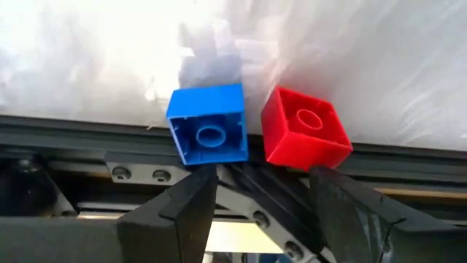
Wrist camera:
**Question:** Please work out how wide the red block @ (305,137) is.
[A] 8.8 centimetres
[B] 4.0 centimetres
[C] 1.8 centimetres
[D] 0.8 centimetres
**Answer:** B

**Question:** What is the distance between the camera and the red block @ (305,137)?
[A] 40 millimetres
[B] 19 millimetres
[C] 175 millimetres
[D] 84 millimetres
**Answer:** D

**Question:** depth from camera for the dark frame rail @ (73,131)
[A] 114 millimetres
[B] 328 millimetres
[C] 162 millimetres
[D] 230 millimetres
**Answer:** A

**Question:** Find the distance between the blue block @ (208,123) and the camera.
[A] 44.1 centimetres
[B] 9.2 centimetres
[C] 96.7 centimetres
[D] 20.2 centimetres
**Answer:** B

